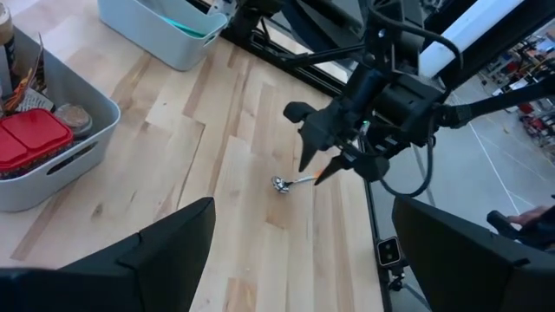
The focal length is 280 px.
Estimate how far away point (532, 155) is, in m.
4.79
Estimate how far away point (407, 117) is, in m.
0.36
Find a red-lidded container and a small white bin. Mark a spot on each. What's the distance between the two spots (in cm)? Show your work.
Red-lidded container: at (35, 137), depth ≈ 25.2 cm
Small white bin: at (133, 17), depth ≈ 45.7 cm
Offset in the image plane ≈ 21.3 cm
Depth offset = 45.7 - 25.2 = 20.5 cm
Straight-line distance = sqrt(offset in the image plane^2 + depth offset^2) = sqrt(21.3^2 + 20.5^2) = 29.6 cm
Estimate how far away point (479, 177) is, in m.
3.19
